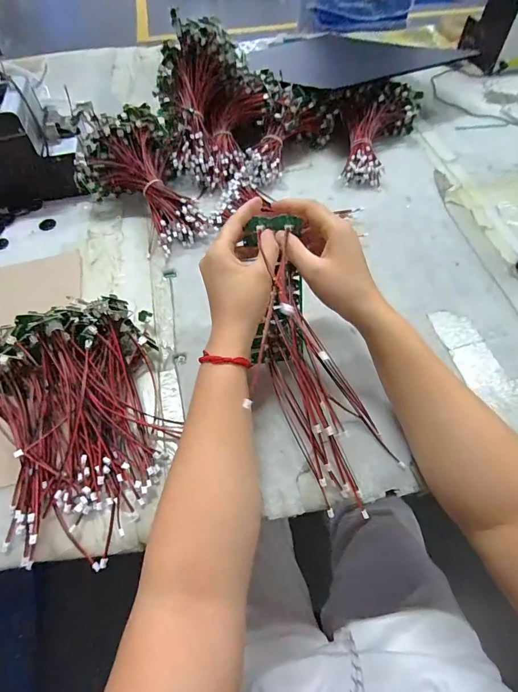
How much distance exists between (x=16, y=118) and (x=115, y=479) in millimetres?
509

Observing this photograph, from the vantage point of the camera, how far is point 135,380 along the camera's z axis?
43.1 centimetres

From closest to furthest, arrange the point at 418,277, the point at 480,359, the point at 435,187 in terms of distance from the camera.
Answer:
1. the point at 480,359
2. the point at 418,277
3. the point at 435,187

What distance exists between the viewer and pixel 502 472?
12.19 inches

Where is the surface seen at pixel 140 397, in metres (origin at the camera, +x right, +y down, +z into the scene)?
(-0.132, 0.057, 0.411)

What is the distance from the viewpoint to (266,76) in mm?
640

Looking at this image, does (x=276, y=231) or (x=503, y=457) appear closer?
(x=503, y=457)

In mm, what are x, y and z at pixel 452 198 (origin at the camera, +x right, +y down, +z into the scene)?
(320, -243, 610)

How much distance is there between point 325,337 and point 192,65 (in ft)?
1.578

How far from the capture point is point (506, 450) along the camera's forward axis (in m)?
0.318

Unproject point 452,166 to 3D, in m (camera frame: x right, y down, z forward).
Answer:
(0.347, -0.322, 0.661)

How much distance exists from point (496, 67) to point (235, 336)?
950mm

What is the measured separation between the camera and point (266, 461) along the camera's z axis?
1.253ft

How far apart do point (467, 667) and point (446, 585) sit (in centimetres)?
15.8

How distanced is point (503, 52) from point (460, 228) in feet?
1.826

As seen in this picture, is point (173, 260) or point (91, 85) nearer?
point (173, 260)

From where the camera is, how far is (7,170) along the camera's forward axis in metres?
0.558

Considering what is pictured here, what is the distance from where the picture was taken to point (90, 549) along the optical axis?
343 mm

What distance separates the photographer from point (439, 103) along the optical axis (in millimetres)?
774

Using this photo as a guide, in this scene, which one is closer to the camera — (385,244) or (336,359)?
(336,359)

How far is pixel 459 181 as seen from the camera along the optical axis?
640 mm

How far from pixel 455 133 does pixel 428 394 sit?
2.047 ft

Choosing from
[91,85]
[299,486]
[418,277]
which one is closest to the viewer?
[299,486]
